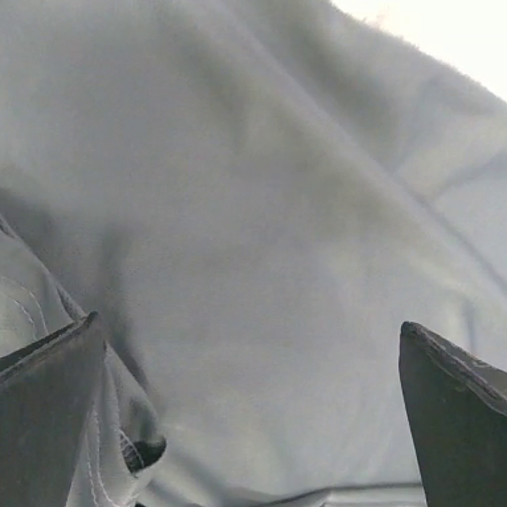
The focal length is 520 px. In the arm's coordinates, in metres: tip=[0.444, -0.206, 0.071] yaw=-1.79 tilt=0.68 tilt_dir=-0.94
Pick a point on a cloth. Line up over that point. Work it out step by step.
Cloth: pixel (244, 174)
Spot straight below the gripper: (187, 267)
Offset right in the picture ≈ 0.023 m
Offset up in the picture ≈ 0.034 m
Picture right, in the arm's axes = (cos(yaw), sin(yaw)) = (cos(-1.79), sin(-1.79)) = (-0.217, -0.976)
Picture up, in the arm's axes = (-sin(yaw), cos(yaw)) = (0.976, -0.217)
Move = offset right × picture right + offset up × picture up = 0.023 × (-0.217, -0.976) + 0.034 × (0.976, -0.217) = (0.028, -0.030) m
New position = tip + move = (0.444, -0.206) + (0.028, -0.030) = (0.472, -0.236) m
Length of the move = √(0.028² + (-0.030)²) = 0.041 m
Lined up to begin with (within 0.02 m)? 0.041 ≥ 0.02, so no
